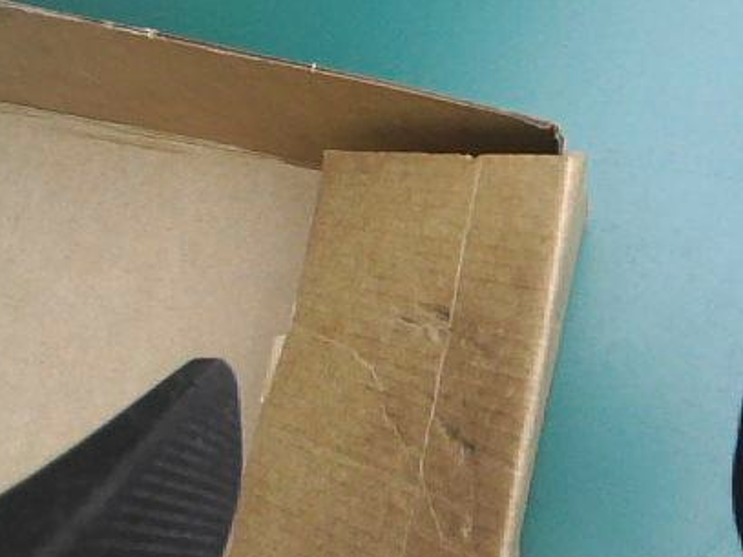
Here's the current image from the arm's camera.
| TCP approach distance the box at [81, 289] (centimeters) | 20.0 |
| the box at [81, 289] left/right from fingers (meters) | 0.150 to the left |
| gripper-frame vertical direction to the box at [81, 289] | down |
